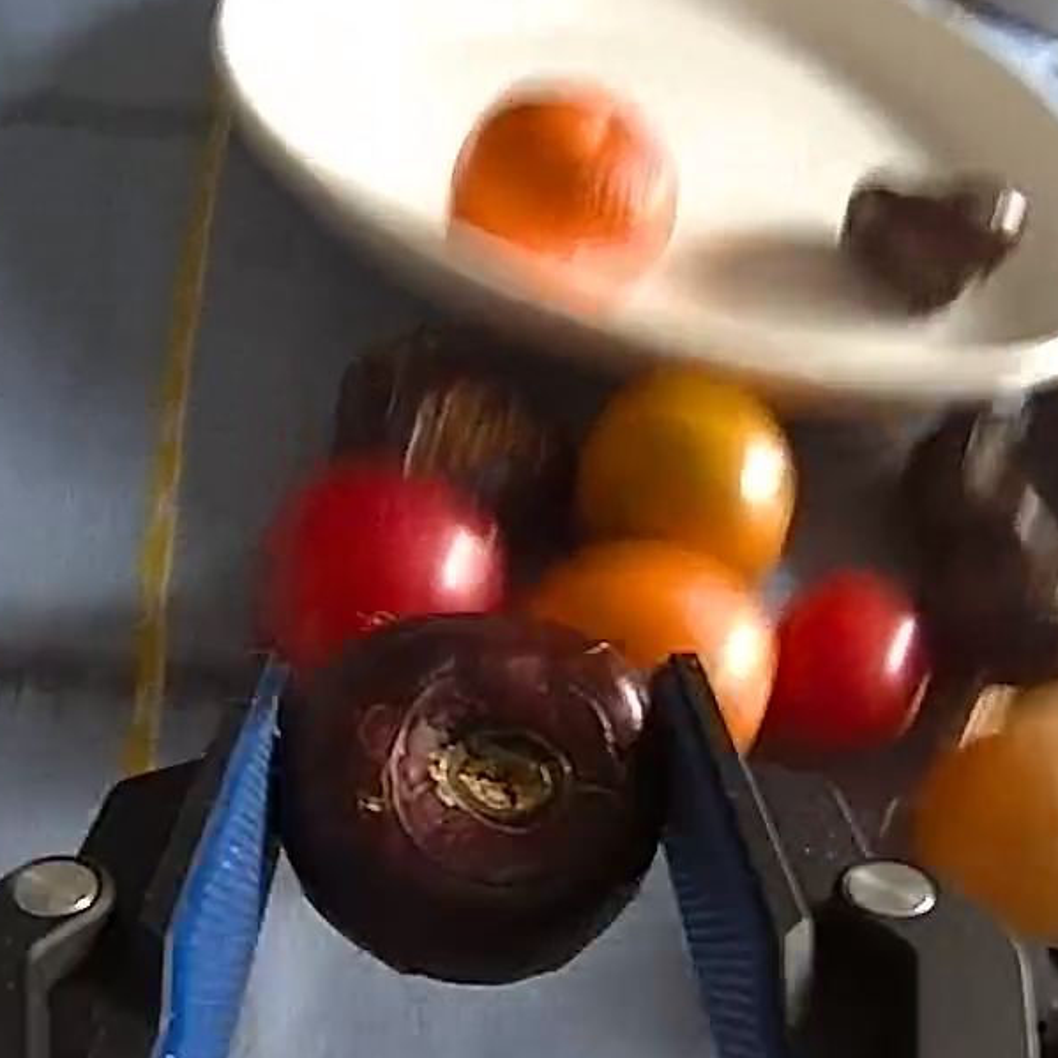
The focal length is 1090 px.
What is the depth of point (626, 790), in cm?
10.2
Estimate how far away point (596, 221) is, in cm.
20.4
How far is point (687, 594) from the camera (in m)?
0.156
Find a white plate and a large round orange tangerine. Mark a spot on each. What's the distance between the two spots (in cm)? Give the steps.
White plate: pixel (380, 16), depth ≈ 31.0 cm
Large round orange tangerine: pixel (567, 175), depth ≈ 20.3 cm
Difference in the image plane ≈ 8.7 cm
Depth difference = 31.0 - 20.3 = 10.7 cm
Distance = √(difference in the image plane² + depth difference²) = √(8.7² + 10.7²) = 13.8 cm
